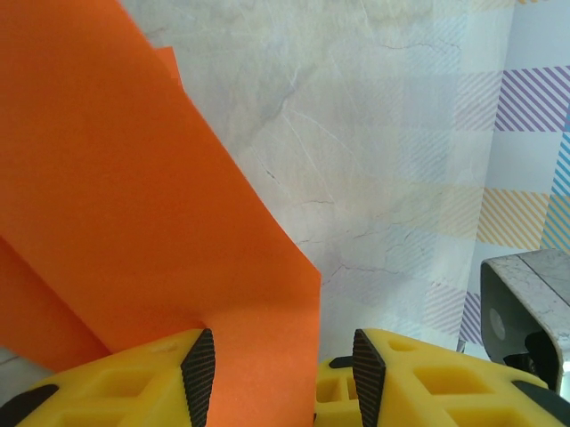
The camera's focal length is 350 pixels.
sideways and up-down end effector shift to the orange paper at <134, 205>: left: 3.4 cm, up: 4.0 cm
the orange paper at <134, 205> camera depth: 7.9 cm
